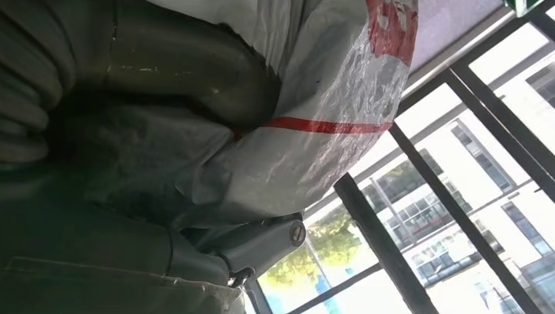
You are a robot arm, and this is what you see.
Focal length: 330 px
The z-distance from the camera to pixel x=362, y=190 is 119.4in.
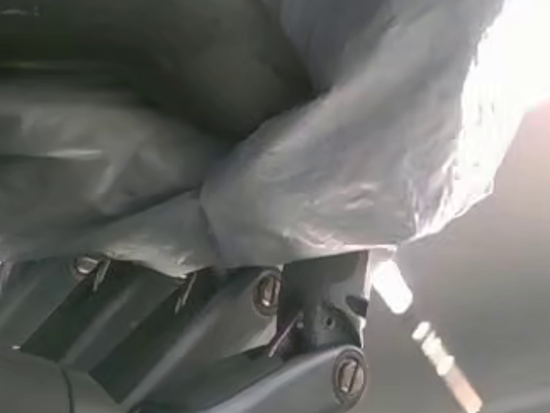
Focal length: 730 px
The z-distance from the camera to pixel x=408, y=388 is 152.6in.
